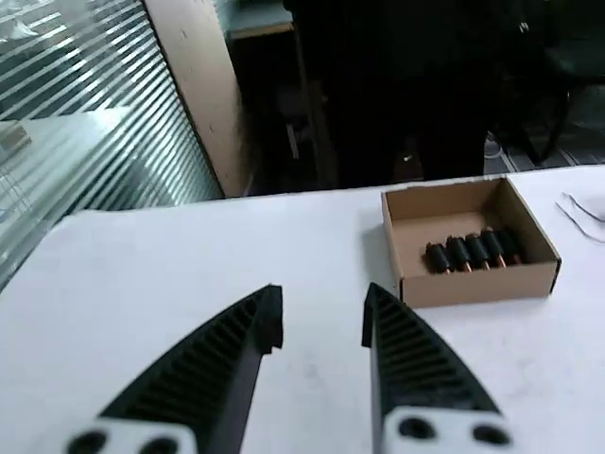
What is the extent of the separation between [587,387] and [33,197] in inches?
29.86

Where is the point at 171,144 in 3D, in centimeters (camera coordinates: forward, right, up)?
(106.0, -32.5, 20.3)

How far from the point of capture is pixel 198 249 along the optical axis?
21.09 inches

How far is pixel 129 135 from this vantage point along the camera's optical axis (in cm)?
91.1

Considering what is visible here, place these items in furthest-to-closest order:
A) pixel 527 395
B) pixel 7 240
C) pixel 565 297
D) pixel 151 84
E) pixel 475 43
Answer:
1. pixel 151 84
2. pixel 475 43
3. pixel 7 240
4. pixel 565 297
5. pixel 527 395

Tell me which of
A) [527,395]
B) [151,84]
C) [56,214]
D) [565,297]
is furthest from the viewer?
[151,84]

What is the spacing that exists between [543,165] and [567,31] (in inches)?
18.32

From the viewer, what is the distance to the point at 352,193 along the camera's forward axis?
0.57 metres

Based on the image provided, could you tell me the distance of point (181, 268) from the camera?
0.52 m

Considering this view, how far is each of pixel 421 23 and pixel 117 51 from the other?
24.39 inches

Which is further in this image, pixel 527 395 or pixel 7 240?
pixel 7 240

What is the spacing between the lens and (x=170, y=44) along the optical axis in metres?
1.05

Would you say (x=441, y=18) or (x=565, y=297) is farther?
(x=441, y=18)

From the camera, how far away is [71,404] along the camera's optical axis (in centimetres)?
40.4

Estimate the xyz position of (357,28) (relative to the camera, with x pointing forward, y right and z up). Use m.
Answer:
(0.814, 0.105, 0.375)

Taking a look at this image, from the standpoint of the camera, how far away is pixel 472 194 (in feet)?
1.69

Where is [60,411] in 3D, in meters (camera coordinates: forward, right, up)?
(0.400, -0.227, -0.174)

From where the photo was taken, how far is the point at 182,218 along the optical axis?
1.922 ft

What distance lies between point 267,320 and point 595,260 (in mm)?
435

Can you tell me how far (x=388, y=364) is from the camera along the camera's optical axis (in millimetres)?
92

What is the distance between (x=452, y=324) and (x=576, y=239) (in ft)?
0.58

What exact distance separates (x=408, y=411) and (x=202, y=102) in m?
1.21

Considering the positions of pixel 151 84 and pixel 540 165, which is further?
pixel 540 165
